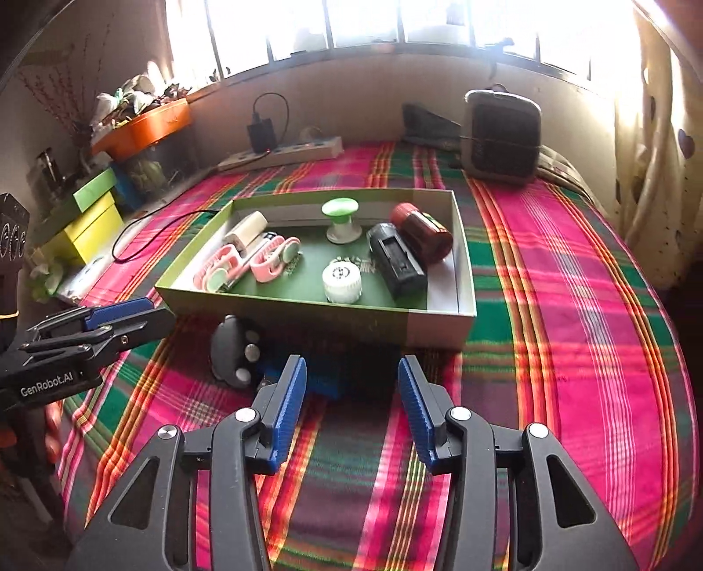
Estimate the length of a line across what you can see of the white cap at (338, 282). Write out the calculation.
True size ≈ 2.6 cm
Edge pixels: (323, 282), (361, 282)
Size in pixels = 361 - 323 = 38 px
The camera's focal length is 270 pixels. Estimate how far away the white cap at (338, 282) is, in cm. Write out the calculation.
Distance = focal length · true size / size in pixels = 270 · 2.6 / 38 = 18.5 cm
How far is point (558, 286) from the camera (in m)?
0.182
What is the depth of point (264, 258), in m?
0.225
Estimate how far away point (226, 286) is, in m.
0.218
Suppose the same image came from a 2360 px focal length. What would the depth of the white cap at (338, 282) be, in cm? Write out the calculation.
Distance = focal length · true size / size in pixels = 2360 · 2.6 / 38 = 161.5 cm
